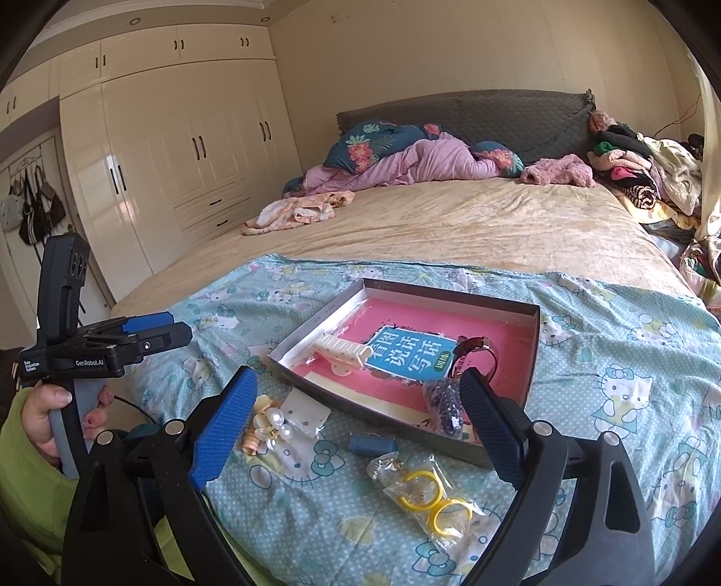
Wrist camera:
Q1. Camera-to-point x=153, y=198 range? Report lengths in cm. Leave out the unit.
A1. 163.4

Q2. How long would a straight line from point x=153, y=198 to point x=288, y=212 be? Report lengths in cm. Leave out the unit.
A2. 142.0

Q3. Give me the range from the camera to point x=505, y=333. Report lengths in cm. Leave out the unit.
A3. 34.1

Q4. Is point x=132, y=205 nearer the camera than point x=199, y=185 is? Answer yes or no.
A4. Yes.

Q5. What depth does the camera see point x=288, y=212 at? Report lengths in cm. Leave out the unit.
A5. 118.7

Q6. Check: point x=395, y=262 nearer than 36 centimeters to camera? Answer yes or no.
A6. No.

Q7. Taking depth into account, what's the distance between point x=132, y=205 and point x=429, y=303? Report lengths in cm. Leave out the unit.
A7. 223.0

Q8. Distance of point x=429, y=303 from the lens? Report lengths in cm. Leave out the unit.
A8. 42.7

